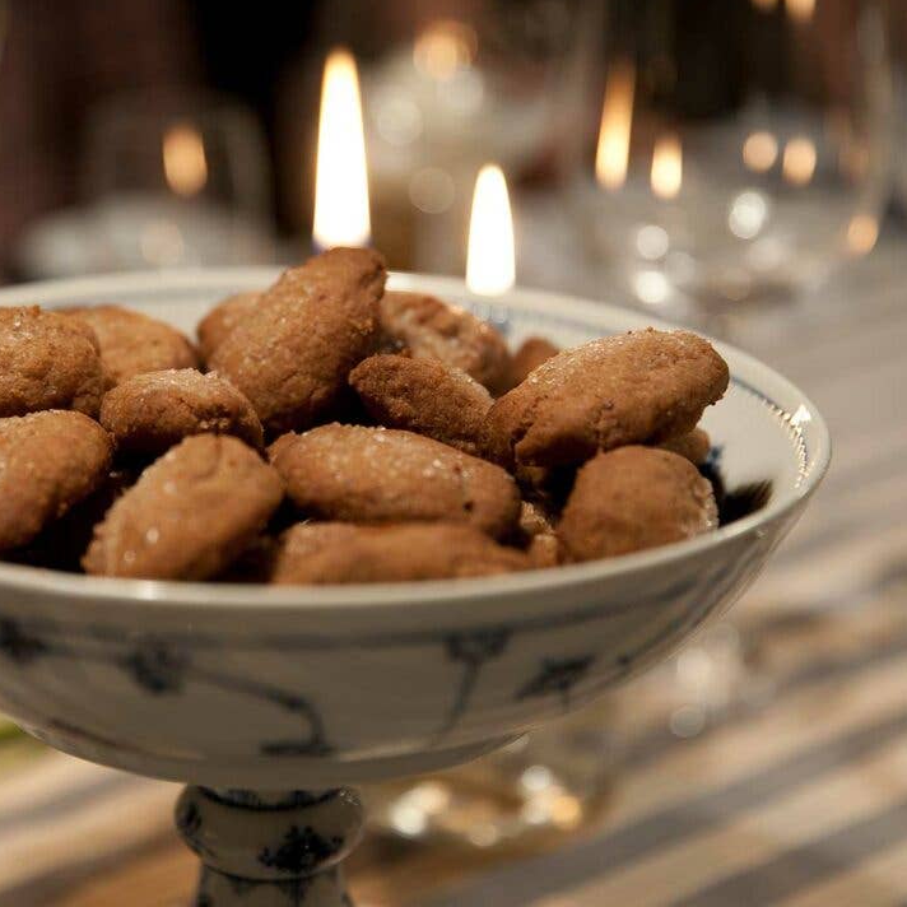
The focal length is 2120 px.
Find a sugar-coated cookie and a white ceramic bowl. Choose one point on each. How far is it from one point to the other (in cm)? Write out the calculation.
Sugar-coated cookie: pixel (387, 556), depth ~ 38.6 cm
White ceramic bowl: pixel (257, 637), depth ~ 36.6 cm
Offset across the image ~ 2.7 cm
Depth offset = 38.6 - 36.6 = 2.0 cm
Distance = sqrt(offset across the image**2 + depth offset**2) = sqrt(2.7**2 + 2.0**2) = 3.4 cm
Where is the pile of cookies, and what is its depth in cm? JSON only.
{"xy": [268, 437], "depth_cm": 44.6}
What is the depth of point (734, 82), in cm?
64.7
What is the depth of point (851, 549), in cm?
73.8
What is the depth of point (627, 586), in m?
0.377
